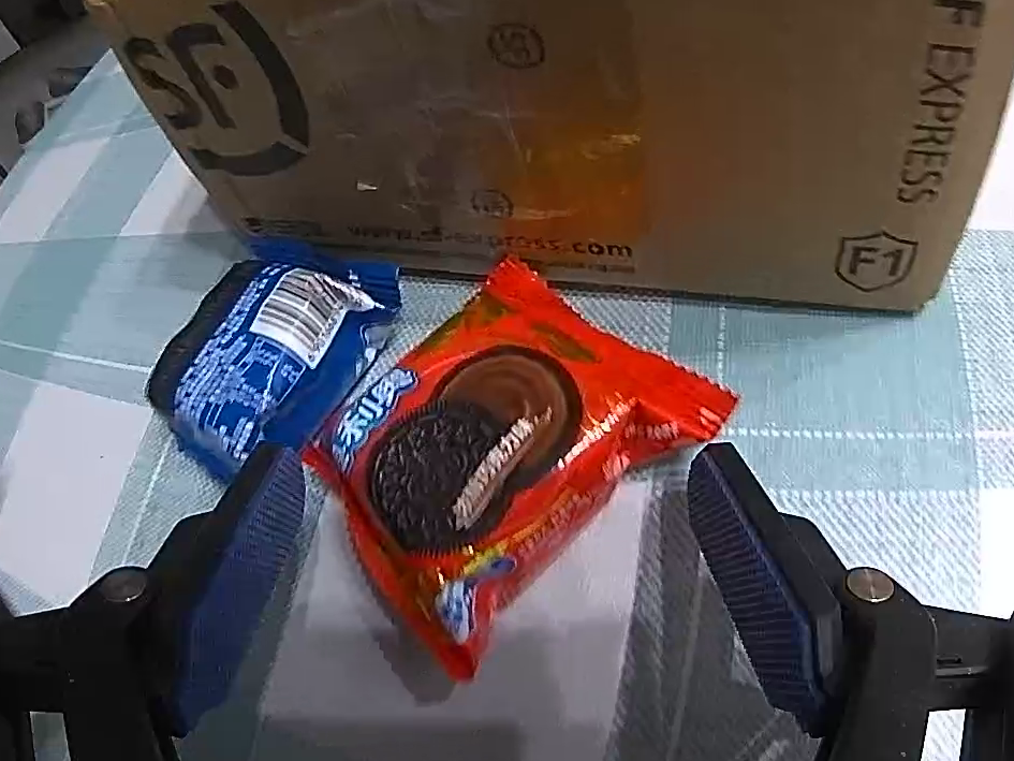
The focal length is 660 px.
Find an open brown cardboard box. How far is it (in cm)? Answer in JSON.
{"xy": [573, 84], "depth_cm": 11.1}
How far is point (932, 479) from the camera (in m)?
0.114
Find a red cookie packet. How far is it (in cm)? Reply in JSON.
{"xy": [519, 470], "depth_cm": 11.6}
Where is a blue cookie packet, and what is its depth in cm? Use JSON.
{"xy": [273, 363], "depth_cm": 14.6}
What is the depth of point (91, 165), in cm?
31.0
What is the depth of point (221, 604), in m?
0.079
